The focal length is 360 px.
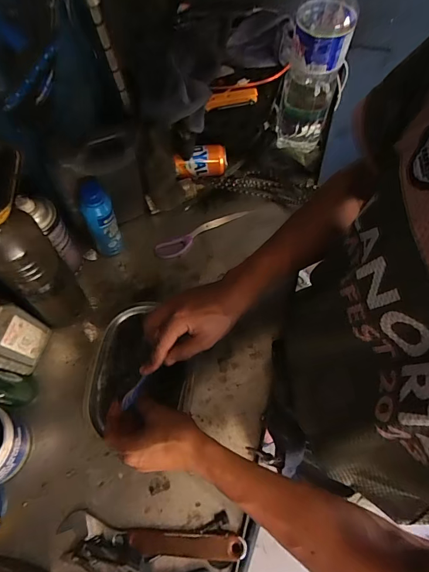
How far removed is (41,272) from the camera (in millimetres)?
436

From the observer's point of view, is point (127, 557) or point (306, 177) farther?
point (306, 177)

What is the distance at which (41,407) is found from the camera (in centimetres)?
55.2

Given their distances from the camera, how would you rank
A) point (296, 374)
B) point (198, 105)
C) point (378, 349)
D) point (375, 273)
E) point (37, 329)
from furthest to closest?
point (198, 105) → point (37, 329) → point (296, 374) → point (378, 349) → point (375, 273)

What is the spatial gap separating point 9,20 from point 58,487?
1.951 ft

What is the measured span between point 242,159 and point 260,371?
1.351ft

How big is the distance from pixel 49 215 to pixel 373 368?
43.4 centimetres

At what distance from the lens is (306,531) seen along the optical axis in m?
0.349

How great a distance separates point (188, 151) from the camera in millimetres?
668

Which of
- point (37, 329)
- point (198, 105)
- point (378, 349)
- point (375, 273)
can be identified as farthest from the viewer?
point (198, 105)

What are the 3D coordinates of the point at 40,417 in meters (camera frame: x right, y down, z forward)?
(-0.268, 0.204, 0.545)

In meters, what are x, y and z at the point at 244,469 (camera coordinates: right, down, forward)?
(0.031, 0.198, 0.387)

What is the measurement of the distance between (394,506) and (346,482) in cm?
5.2

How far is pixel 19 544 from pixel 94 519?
0.102 m

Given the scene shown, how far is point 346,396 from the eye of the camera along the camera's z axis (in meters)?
0.343

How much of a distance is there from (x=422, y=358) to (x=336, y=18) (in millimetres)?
560

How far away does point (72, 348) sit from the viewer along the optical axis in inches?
22.37

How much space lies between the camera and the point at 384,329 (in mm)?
278

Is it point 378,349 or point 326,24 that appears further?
point 326,24

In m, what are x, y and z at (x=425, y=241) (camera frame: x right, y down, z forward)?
(0.134, -0.028, 0.233)

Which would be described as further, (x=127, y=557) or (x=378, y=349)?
(x=127, y=557)

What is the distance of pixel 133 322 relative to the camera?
0.583m

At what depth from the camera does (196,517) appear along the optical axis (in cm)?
49.0
